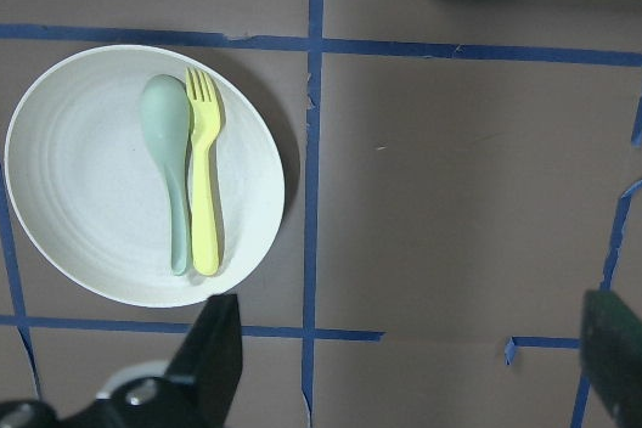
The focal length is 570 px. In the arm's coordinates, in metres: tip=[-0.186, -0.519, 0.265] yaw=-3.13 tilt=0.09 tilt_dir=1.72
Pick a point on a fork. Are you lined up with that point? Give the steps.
Fork: pixel (201, 90)
Going straight down, the gripper lands at: (387, 113)
Offset right in the picture ~ -0.132 m
Offset up in the picture ~ 0.022 m
Picture right, in the arm's axes = (cos(yaw), sin(yaw)) = (cos(-3.13), sin(-3.13)) = (-1.000, -0.012)
Picture up, in the arm's axes = (-sin(yaw), cos(yaw)) = (0.012, -1.000)
Move = offset right * picture right + offset up * picture up = -0.132 * (-1.000, -0.012) + 0.022 * (0.012, -1.000) = (0.132, -0.020) m
Goal = tip + move = (-0.186, -0.519) + (0.132, -0.020) = (-0.054, -0.539) m
Distance to move = sqrt(0.132**2 + (-0.020)**2) = 0.134 m
Lined up (within 0.02 m)? 0.134 >= 0.02, so no
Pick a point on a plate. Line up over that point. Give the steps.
Plate: pixel (86, 191)
Going straight down, the gripper lands at: (387, 113)
Offset right in the picture ~ -0.232 m
Offset up in the picture ~ -0.056 m
Picture right, in the arm's axes = (cos(yaw), sin(yaw)) = (cos(-3.13), sin(-3.13)) = (-1.000, -0.012)
Picture up, in the arm's axes = (-sin(yaw), cos(yaw)) = (0.012, -1.000)
Move = offset right * picture right + offset up * picture up = -0.232 * (-1.000, -0.012) + (-0.056) * (0.012, -1.000) = (0.231, 0.059) m
Goal = tip + move = (-0.186, -0.519) + (0.231, 0.059) = (0.045, -0.460) m
Distance to move = sqrt(0.231**2 + 0.059**2) = 0.238 m
Lined up before the move (within 0.02 m)? 0.238 >= 0.02, so no
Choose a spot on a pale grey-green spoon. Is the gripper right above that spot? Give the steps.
Pale grey-green spoon: pixel (165, 110)
Going straight down, the gripper lands at: (387, 113)
Offset right in the picture ~ -0.156 m
Offset up in the picture ~ 0.009 m
Picture right, in the arm's axes = (cos(yaw), sin(yaw)) = (cos(-3.13), sin(-3.13)) = (-1.000, -0.012)
Picture up, in the arm's axes = (-sin(yaw), cos(yaw)) = (0.012, -1.000)
Move = offset right * picture right + offset up * picture up = -0.156 * (-1.000, -0.012) + 0.009 * (0.012, -1.000) = (0.156, -0.007) m
Goal = tip + move = (-0.186, -0.519) + (0.156, -0.007) = (-0.030, -0.526) m
Distance to move = sqrt(0.156**2 + (-0.007)**2) = 0.156 m
Lined up (within 0.02 m)? 0.156 >= 0.02, so no
